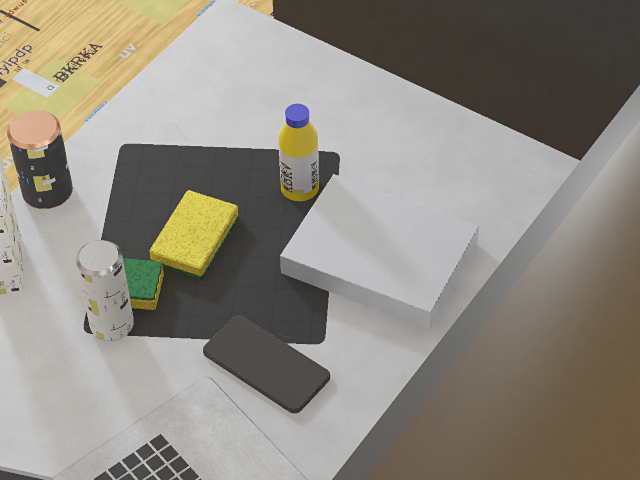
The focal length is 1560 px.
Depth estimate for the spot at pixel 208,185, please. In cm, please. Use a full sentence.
Measured from the camera, the spot at pixel 208,185 is 203 centimeters away.

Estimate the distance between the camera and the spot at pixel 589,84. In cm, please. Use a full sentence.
From the look of it, the spot at pixel 589,84 is 214 centimeters from the camera.

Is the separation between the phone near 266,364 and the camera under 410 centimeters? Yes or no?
Yes.

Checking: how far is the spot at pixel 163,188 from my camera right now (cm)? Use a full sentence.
Relative to the camera, the spot at pixel 163,188 sits at a depth of 203 centimeters.

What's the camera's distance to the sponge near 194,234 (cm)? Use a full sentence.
Along the camera's viewing axis, the sponge near 194,234 is 195 centimeters out.

